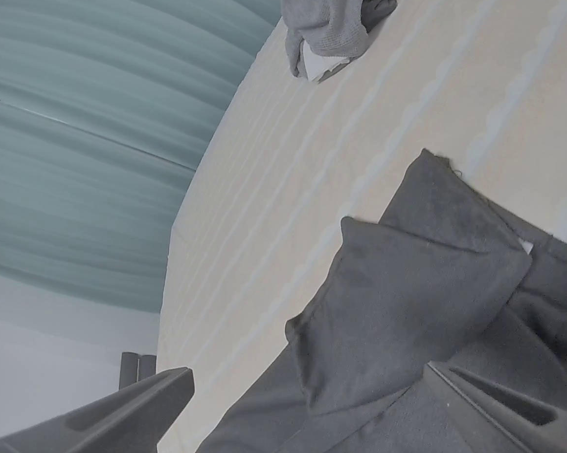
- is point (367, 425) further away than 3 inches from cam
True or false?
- true
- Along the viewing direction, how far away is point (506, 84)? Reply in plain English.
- The camera is separated from point (506, 84) by 5.2 inches.
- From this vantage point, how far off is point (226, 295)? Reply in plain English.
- The distance from the camera to point (226, 295) is 17.8 inches.
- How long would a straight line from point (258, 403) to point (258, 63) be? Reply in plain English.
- The real-world distance between point (258, 403) and point (258, 63) is approximately 45.2 inches.
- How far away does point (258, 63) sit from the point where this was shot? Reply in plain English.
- Looking through the camera, point (258, 63) is about 38.3 inches away.
